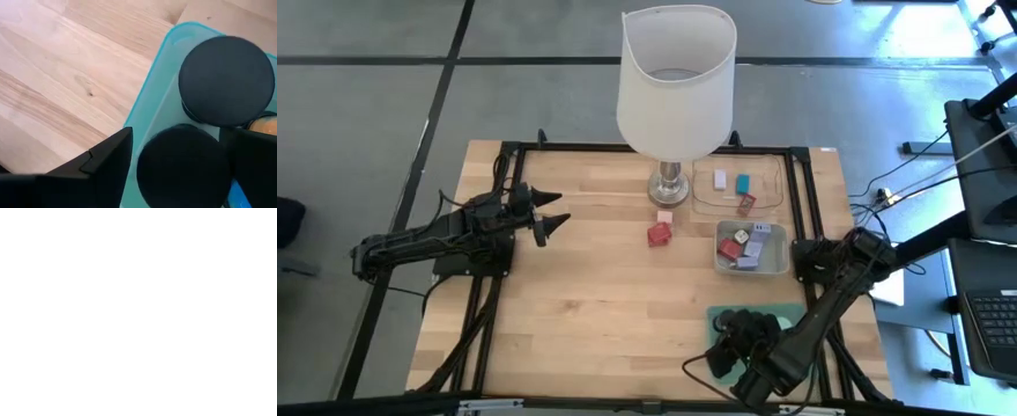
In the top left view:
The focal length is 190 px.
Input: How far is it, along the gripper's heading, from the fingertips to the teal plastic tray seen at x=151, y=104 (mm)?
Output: ~91 millimetres
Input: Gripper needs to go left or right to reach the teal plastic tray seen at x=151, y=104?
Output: Left
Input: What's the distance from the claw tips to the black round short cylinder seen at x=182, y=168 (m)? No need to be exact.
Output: ~0.03 metres
